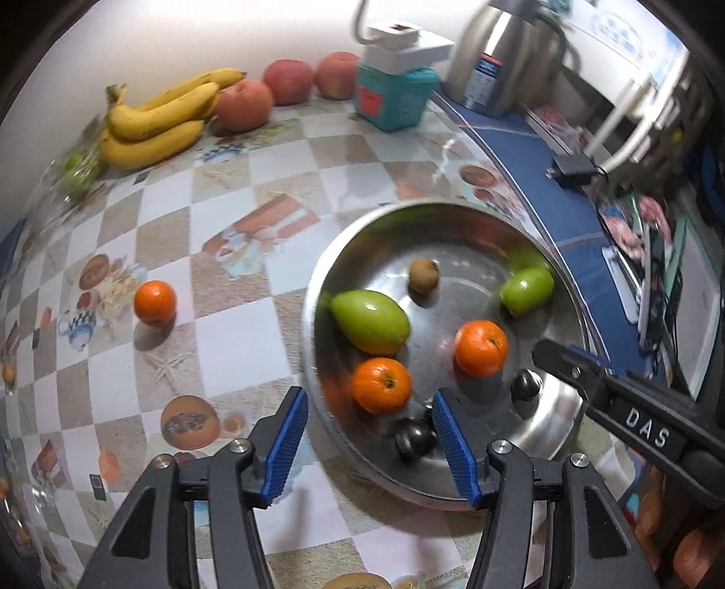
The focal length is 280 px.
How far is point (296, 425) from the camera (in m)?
0.100
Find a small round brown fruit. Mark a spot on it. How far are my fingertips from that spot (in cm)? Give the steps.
Where the fingertips would meet: at (366, 391), depth: about 13.1 cm
Small round brown fruit: at (424, 275), depth: about 19.9 cm
Ahead = object depth - fingertip depth = 19.9 - 13.1 = 6.8 cm
Right of the fingertips: about 4.2 cm
Down from the fingertips: about -6.6 cm
Total distance = sqrt(ahead^2 + right^2 + down^2) = sqrt(6.8^2 + 4.2^2 + (-6.6)^2) = 10.4 cm
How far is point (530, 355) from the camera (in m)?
0.213
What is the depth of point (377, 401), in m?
0.161
